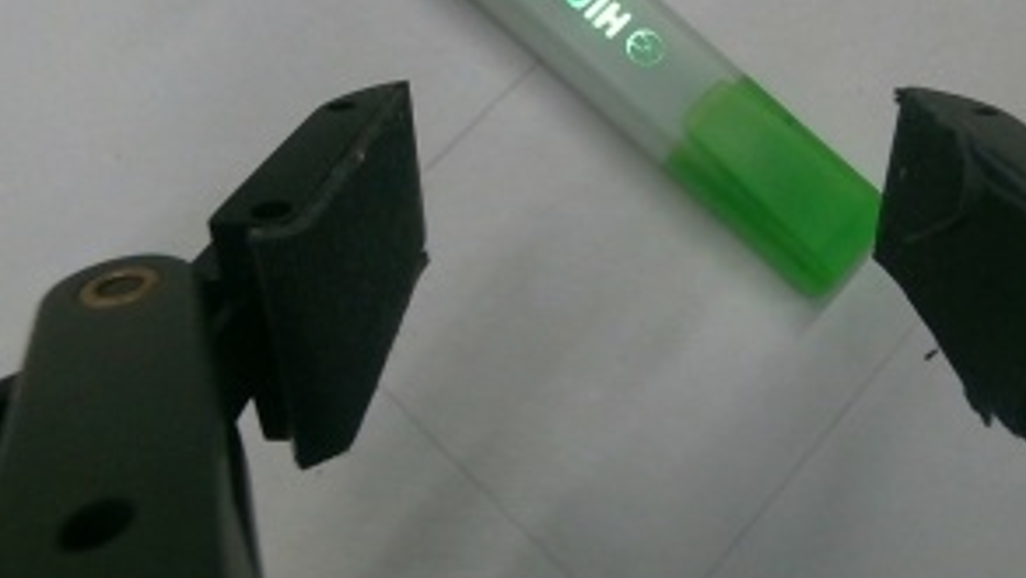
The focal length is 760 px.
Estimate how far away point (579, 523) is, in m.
0.140
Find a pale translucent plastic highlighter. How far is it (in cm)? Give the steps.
Pixel: (632, 68)
Endpoints: (593, 107), (674, 15)
Size in pixels = sqrt((674 - 593)^2 + (107 - 15)^2) = 123 px
Physical size: about 2.4 cm
Depth = focal length * physical size / size in pixels = 760 * 2.4 / 123 = 14.8 cm
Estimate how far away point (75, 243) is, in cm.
14.9
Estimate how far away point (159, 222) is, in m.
0.150
